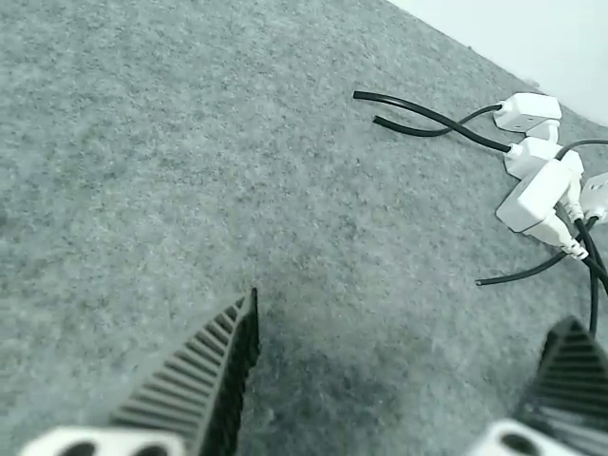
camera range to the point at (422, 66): 356 millimeters
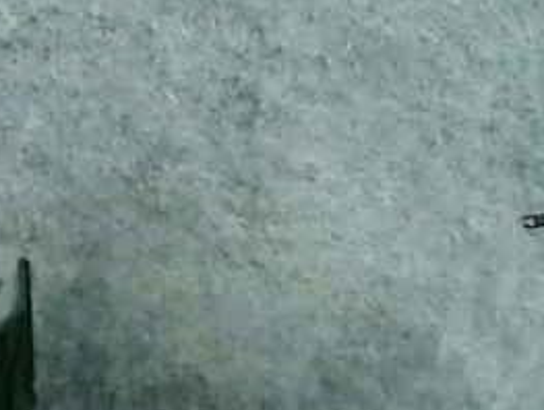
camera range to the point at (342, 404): 214 millimeters
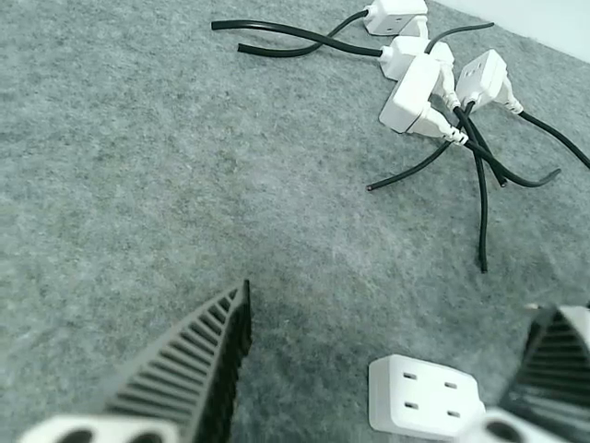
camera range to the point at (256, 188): 223 millimeters
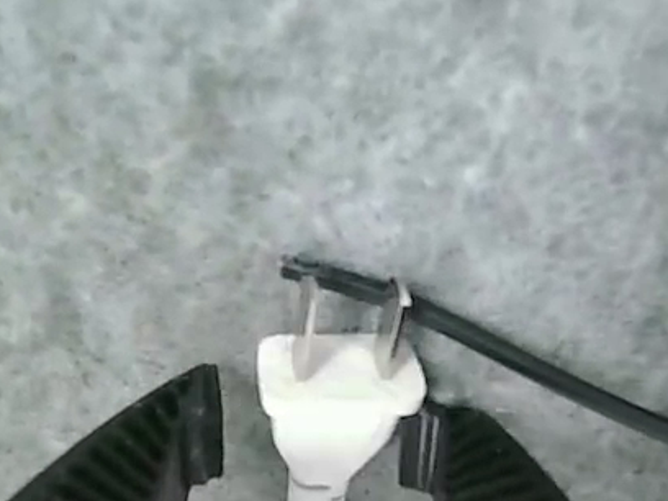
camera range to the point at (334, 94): 104 millimeters
